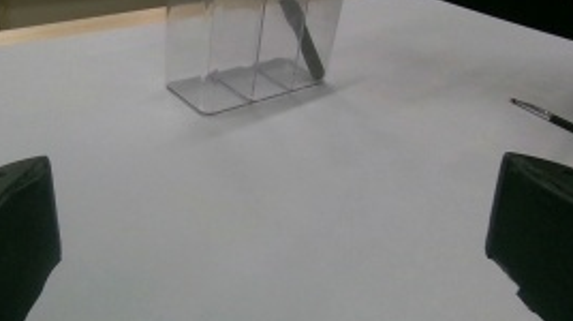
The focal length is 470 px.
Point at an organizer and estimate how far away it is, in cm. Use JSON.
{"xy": [253, 13], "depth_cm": 30.8}
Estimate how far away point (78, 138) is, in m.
0.296
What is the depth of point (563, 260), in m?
0.078
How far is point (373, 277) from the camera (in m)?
0.220
